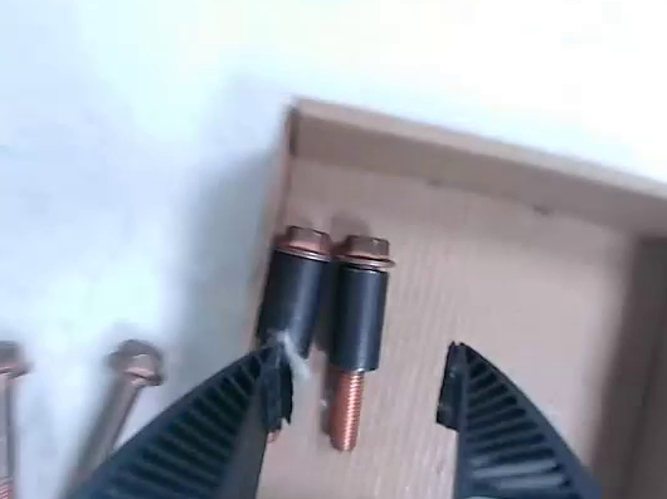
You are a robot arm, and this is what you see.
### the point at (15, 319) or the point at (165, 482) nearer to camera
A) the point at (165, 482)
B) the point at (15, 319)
A

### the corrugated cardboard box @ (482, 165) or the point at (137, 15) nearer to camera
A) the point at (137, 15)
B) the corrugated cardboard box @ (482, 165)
B

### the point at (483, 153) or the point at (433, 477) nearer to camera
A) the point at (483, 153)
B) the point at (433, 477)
A

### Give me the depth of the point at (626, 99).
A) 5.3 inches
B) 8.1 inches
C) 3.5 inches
B

